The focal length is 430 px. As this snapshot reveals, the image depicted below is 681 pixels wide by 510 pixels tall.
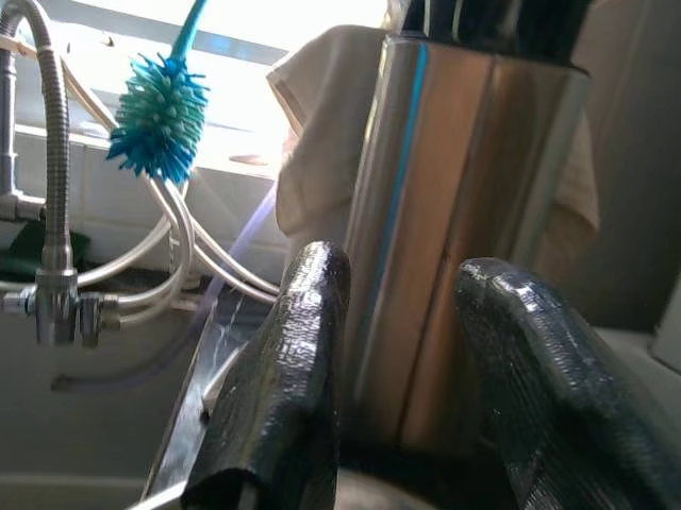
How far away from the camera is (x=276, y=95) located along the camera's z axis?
0.35 metres

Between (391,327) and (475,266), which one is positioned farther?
(391,327)

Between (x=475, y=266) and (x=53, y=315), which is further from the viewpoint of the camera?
(x=53, y=315)

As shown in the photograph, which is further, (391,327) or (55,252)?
(55,252)

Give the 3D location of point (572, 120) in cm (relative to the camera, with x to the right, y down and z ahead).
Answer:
(12.3, -6.8, 22.2)

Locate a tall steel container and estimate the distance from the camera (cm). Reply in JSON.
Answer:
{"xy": [458, 213], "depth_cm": 22.8}

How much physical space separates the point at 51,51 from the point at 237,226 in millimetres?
215

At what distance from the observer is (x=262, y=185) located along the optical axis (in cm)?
45.3

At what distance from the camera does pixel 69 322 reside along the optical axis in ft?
0.99

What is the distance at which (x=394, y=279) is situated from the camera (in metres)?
0.24

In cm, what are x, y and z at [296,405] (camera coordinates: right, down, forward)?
(-0.6, 2.0, 5.5)

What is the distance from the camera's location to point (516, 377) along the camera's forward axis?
0.221 ft

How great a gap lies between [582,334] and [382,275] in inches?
7.11

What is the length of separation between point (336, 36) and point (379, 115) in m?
0.12

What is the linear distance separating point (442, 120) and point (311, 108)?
141 mm

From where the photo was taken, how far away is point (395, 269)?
0.24 m

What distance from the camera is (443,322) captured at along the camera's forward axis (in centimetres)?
24.3

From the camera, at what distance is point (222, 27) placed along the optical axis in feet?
1.46
